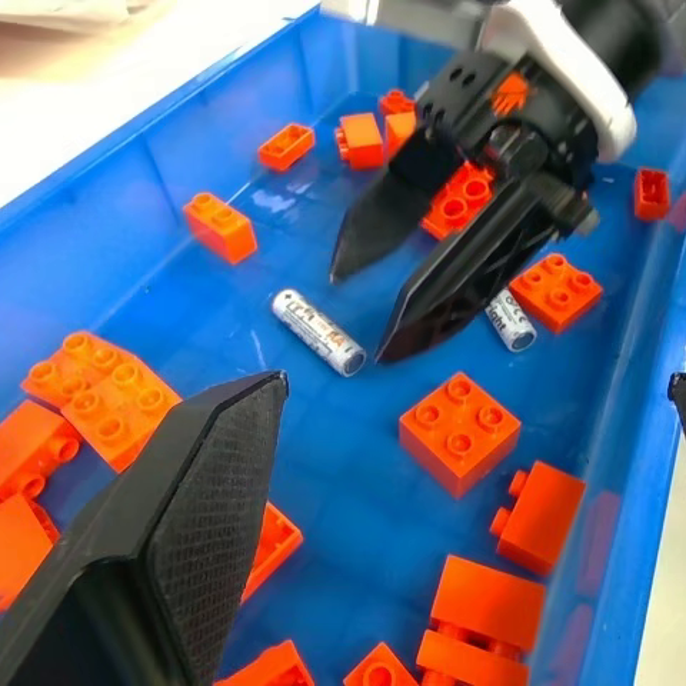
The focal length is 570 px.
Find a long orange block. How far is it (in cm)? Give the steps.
Position in the image: (532, 532)
Opposite edges: (515, 562), (559, 470)
Span in pixels = √((559 - 515)² + (562 - 470)²) = 102 px
True span ≈ 3.2 cm
Distance = focal length × true span / span in pixels = 570 × 3.2 / 102 = 17.9 cm
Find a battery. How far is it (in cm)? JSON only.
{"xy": [293, 310], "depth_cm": 23.3}
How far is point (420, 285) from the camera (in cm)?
19.2
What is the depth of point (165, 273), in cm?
25.7
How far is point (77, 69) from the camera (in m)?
0.388
